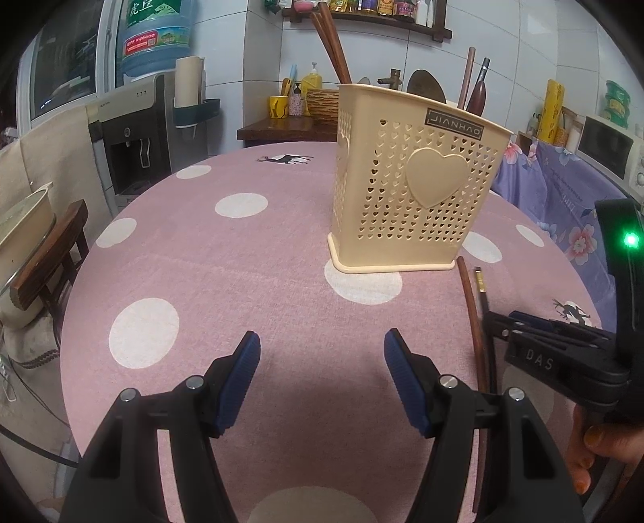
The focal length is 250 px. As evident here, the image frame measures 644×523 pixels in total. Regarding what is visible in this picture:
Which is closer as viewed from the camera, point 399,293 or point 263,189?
point 399,293

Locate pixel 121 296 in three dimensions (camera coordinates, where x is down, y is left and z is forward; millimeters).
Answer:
(24, 188, 174)

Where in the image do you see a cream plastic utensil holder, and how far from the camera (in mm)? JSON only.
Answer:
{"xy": [410, 192], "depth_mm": 171}

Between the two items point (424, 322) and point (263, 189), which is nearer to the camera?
point (424, 322)

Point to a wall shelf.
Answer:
(374, 16)

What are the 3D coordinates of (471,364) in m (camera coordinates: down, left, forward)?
(0.073, -0.115, 0.155)

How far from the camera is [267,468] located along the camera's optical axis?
0.329 feet

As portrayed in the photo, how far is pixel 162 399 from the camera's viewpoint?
6.3 cm

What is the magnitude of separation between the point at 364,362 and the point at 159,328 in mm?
155

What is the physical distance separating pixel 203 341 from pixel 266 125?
85.0 cm

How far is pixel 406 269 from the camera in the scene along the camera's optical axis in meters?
0.23

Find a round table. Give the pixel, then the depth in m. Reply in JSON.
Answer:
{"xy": [250, 274], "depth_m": 0.211}

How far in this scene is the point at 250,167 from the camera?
409mm

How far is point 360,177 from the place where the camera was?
6.31 inches

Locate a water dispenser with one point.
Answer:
(133, 132)

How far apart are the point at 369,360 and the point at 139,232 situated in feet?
0.98

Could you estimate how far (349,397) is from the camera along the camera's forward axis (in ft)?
0.45

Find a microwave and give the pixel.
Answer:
(607, 148)

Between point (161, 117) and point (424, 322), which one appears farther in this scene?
point (161, 117)

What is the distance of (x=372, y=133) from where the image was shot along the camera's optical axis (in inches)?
5.38

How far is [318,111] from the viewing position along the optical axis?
727 mm

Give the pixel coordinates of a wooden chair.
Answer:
[52,257]

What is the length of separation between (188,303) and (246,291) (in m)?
0.05
